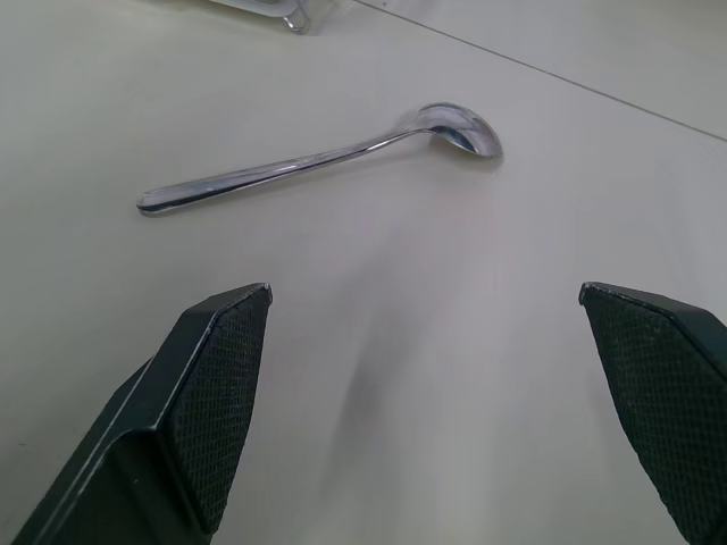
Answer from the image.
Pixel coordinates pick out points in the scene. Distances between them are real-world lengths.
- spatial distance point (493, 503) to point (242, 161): 14.5 cm
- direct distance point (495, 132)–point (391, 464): 16.2 cm
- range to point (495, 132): 21.6 cm
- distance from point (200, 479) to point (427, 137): 17.9 cm
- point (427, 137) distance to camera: 20.7 cm
